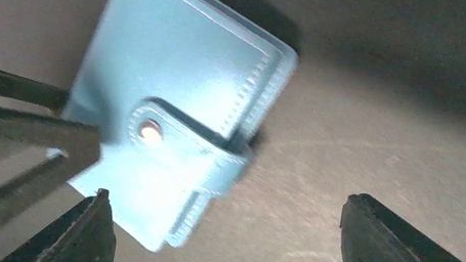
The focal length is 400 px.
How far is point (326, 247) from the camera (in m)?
0.150
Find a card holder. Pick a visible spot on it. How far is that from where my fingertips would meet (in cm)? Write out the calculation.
Where the fingertips would meet: pixel (227, 216), depth ~ 9.6 cm
Card holder: pixel (180, 80), depth ~ 15.0 cm
Ahead = object depth - fingertip depth = 15.0 - 9.6 = 5.4 cm
Right of the fingertips ~ -1.6 cm
Down from the fingertips ~ -3.2 cm
Total distance = sqrt(ahead**2 + right**2 + down**2) = sqrt(5.4**2 + (-1.6)**2 + (-3.2)**2) = 6.5 cm
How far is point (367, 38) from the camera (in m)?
0.134
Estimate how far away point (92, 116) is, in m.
0.172
